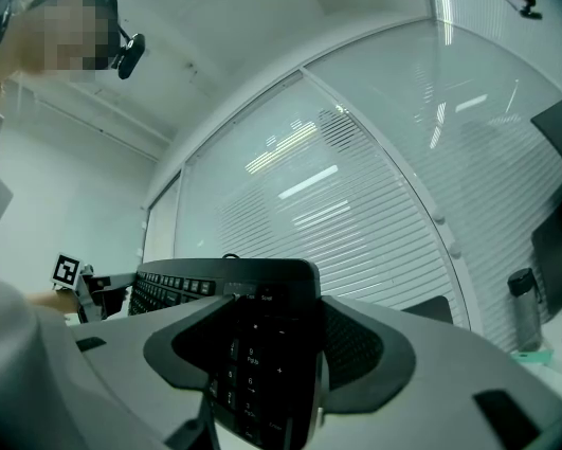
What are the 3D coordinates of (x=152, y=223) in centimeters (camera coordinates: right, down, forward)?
(-138.4, 0.2, 145.4)

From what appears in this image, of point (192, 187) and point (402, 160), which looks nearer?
point (402, 160)

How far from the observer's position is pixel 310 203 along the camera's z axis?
53.2cm

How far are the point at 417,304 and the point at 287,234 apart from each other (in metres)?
0.418

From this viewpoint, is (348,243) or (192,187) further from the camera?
(192,187)

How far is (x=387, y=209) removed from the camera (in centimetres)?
39.5

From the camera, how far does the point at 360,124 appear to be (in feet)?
1.630

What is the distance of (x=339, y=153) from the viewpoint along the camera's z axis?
1.719 feet

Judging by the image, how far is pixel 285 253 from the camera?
530 millimetres

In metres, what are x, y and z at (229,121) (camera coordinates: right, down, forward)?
(-0.387, -0.771, 1.022)

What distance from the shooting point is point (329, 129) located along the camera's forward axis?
57.6 centimetres

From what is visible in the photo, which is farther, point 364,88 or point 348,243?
point 364,88

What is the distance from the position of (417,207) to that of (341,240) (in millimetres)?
231

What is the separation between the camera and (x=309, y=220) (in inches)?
20.33

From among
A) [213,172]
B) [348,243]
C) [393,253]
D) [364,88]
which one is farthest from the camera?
[213,172]

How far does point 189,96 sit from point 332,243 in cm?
235.6

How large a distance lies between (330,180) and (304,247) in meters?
0.240

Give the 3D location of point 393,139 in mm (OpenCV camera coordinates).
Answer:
(367, -274, 417)

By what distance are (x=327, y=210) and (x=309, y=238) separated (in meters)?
0.107

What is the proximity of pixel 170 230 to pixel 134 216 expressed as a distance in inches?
34.20

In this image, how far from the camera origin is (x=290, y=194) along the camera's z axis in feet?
1.931

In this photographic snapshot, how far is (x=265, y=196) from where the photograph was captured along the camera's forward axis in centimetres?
65.5

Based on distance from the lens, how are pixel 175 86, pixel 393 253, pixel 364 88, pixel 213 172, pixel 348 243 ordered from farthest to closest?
pixel 175 86, pixel 213 172, pixel 364 88, pixel 348 243, pixel 393 253
